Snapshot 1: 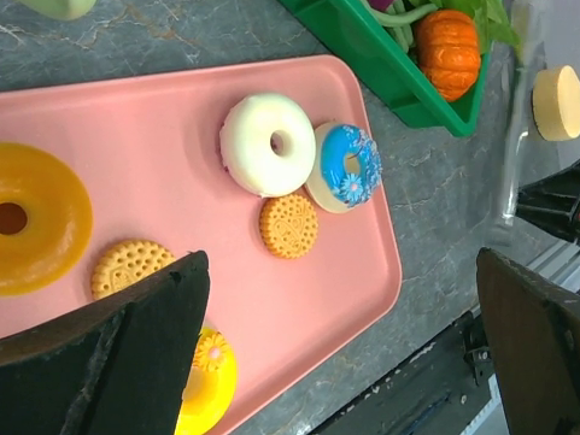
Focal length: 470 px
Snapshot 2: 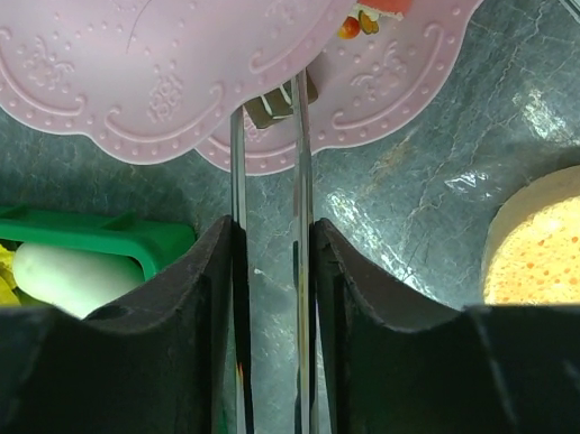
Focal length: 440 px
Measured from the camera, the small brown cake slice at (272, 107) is 0.23 m away.
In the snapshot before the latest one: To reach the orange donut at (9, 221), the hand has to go left.
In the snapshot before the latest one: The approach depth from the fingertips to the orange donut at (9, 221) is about 0.04 m.
